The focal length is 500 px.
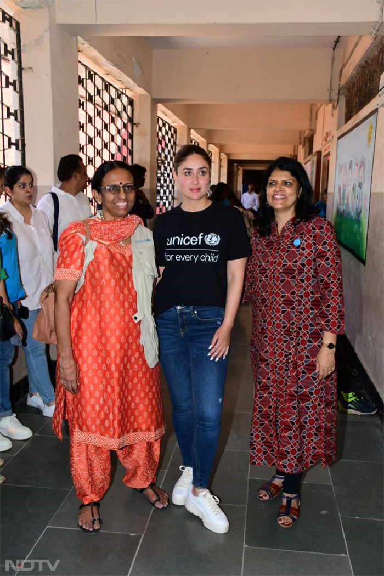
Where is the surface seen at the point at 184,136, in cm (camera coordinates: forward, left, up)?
(958, 14, 290)

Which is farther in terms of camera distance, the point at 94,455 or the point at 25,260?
the point at 25,260

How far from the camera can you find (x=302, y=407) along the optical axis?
205 cm

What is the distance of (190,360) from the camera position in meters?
2.08

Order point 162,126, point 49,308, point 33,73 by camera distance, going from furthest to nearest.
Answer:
point 162,126
point 33,73
point 49,308

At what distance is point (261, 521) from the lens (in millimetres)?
2168

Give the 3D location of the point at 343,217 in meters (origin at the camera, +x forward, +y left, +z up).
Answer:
(4.95, -1.50, 0.70)

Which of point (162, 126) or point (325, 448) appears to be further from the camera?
point (162, 126)

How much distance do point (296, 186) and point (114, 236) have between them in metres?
0.76

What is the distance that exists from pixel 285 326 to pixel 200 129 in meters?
9.97

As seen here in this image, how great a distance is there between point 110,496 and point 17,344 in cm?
109

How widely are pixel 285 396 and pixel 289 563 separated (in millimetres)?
629

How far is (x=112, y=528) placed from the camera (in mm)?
2111

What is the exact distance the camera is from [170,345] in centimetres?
206

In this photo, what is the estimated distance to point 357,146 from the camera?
4371 mm

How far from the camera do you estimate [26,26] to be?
3.52m

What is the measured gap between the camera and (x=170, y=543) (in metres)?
2.02

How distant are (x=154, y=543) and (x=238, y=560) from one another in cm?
34

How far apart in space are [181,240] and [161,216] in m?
0.16

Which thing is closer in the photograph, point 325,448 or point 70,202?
point 325,448

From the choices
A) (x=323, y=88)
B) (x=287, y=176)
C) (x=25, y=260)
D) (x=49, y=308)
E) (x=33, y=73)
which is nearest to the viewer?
(x=287, y=176)

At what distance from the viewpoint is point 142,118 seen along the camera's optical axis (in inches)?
262

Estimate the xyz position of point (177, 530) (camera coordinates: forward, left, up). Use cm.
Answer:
(210, 6, -102)
